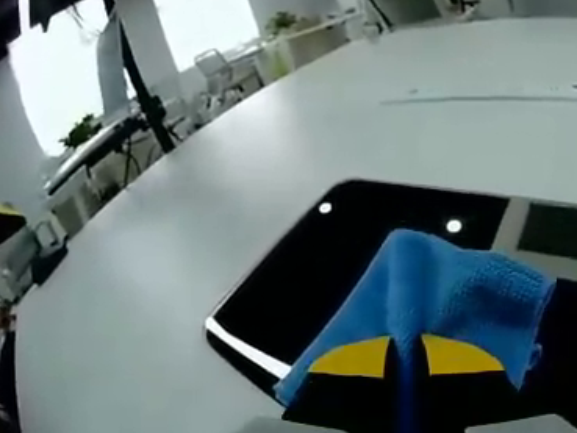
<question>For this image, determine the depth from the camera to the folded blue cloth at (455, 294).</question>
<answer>The folded blue cloth at (455, 294) sits about 11cm away.</answer>
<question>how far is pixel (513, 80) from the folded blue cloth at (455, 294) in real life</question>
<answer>The distance is about 33cm.</answer>
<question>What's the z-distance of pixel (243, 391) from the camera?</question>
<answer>It's about 15cm away.</answer>
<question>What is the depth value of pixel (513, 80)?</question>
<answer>I'd say 29cm.</answer>
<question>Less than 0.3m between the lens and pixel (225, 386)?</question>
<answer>yes</answer>
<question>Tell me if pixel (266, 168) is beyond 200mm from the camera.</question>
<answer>yes</answer>
